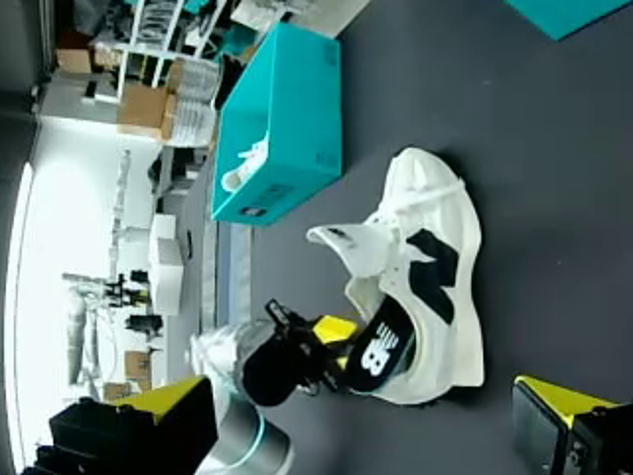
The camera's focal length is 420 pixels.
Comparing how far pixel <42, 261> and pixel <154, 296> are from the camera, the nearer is pixel <154, 296>.
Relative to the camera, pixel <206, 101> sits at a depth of 2.92 m.
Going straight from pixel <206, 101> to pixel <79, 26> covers 1.70 m.
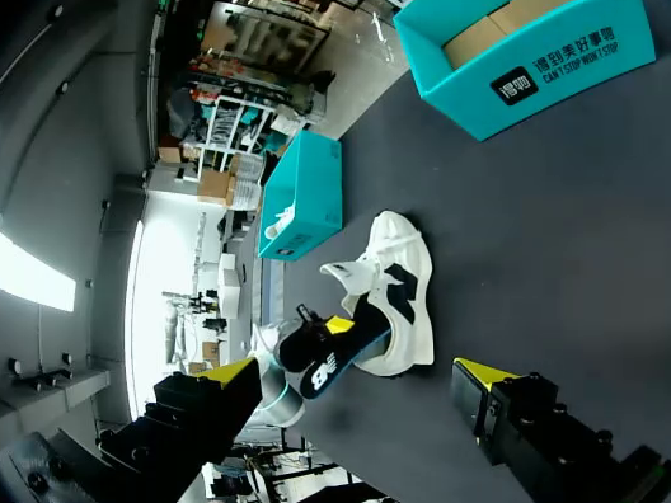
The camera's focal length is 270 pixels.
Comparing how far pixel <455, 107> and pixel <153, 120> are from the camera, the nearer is pixel <455, 107>.
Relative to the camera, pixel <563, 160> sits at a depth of 0.23 m.
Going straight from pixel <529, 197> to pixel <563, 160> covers 0.07 m.
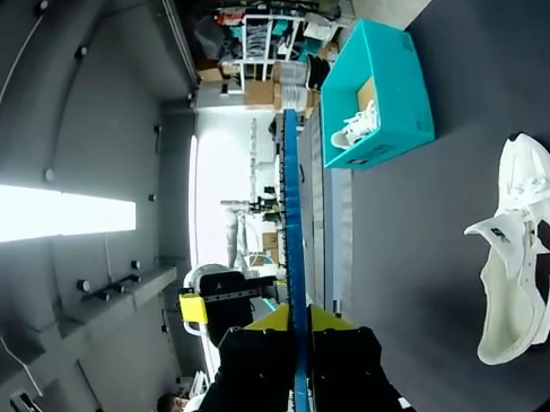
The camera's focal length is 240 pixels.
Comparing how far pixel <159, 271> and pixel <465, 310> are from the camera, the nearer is pixel <465, 310>.
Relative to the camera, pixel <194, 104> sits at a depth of 4.69 m.
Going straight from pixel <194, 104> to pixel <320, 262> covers 4.69 m.
